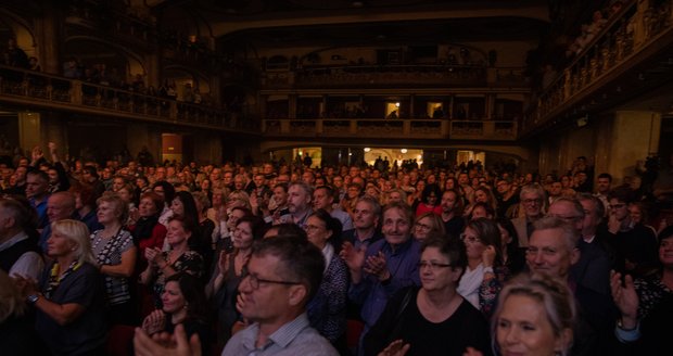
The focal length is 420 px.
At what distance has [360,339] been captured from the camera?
2787 mm

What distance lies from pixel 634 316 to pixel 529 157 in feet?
71.8

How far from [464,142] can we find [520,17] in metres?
6.73

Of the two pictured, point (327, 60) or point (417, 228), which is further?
point (327, 60)

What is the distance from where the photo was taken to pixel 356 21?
74.6 ft

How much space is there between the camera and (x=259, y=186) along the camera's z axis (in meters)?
8.00

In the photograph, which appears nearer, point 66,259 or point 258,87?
point 66,259

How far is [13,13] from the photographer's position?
39.0 feet

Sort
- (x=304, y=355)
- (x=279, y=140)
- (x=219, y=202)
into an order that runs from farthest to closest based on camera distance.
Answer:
(x=279, y=140) > (x=219, y=202) > (x=304, y=355)

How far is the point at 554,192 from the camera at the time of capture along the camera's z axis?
7.58m

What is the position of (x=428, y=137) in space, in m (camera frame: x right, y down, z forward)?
(4.95, -2.20, 22.52)

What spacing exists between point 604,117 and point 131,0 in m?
17.7

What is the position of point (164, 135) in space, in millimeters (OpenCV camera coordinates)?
(-9317, -2322, 22609)

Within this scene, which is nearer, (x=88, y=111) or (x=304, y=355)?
(x=304, y=355)

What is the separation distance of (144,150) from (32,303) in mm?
14729

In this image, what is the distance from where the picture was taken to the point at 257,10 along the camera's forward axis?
23.1m

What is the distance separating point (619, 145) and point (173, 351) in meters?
9.63

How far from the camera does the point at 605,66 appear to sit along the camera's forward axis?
7051 millimetres

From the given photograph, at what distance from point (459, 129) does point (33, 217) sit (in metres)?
20.9

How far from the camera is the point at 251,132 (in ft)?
77.5

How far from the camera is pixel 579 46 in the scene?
31.4ft

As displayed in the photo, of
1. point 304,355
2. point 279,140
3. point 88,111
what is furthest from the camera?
point 279,140

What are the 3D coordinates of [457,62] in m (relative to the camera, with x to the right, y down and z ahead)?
(7.11, -6.79, 24.52)
